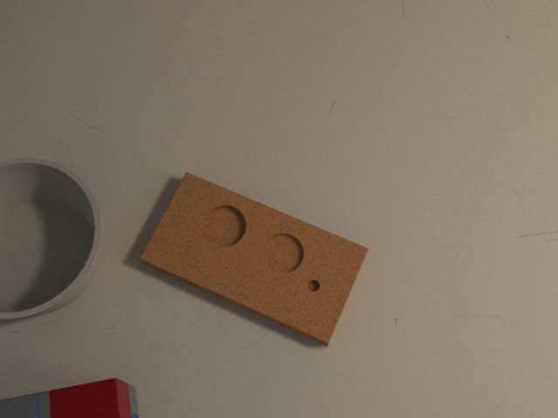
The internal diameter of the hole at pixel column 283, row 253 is 26 mm.
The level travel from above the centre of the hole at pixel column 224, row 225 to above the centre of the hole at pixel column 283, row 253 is 42 mm.
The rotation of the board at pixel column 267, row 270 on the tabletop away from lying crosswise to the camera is 24°.
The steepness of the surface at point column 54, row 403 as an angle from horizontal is 0°.
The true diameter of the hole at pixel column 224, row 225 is 28 mm.
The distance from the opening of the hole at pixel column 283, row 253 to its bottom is 4 mm.
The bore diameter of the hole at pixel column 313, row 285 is 8 mm.
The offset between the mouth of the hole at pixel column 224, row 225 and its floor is 5 mm.
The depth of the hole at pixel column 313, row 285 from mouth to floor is 5 mm.
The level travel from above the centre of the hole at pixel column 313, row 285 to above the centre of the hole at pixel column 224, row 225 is 69 mm.
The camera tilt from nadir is 20°.
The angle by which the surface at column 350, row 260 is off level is 0°.
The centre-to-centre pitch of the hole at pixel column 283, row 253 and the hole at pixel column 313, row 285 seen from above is 28 mm.
